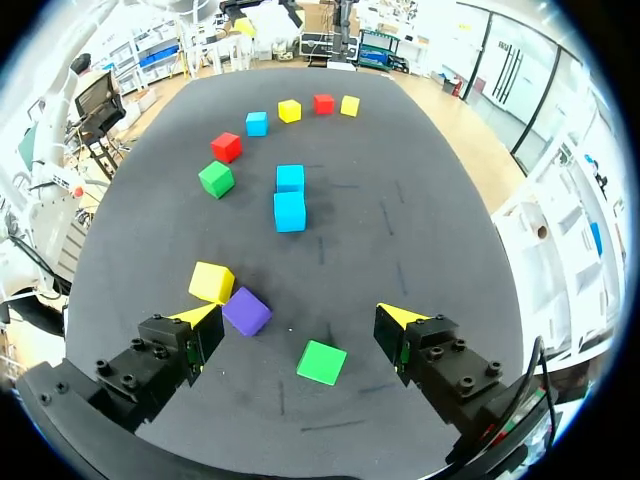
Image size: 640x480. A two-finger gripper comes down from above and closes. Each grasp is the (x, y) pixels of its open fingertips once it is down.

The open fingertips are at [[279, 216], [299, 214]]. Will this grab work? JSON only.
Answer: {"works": false, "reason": "too_narrow"}

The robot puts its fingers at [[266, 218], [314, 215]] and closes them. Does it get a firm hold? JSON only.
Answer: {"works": true}

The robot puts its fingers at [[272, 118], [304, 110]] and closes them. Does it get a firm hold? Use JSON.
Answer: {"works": true}

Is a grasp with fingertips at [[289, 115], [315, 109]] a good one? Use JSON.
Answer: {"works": false, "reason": "finger_hits_object"}

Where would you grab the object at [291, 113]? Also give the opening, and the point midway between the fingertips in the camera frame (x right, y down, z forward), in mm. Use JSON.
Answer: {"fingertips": [[277, 118], [301, 111]], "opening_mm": 51, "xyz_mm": [-30, -212, 336]}

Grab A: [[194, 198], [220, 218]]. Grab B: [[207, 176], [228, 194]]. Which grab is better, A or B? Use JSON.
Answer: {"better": "B", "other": "misses"}

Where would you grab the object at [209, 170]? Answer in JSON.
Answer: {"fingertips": [[194, 186], [235, 193]]}

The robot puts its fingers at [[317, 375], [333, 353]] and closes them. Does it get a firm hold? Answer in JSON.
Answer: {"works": false, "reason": "too_narrow"}

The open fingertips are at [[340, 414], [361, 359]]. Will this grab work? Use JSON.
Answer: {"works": false, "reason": "misses"}

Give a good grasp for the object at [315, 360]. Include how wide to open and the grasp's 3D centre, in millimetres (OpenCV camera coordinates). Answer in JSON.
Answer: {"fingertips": [[290, 350], [347, 369]], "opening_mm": 53, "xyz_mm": [10, 109, 156]}

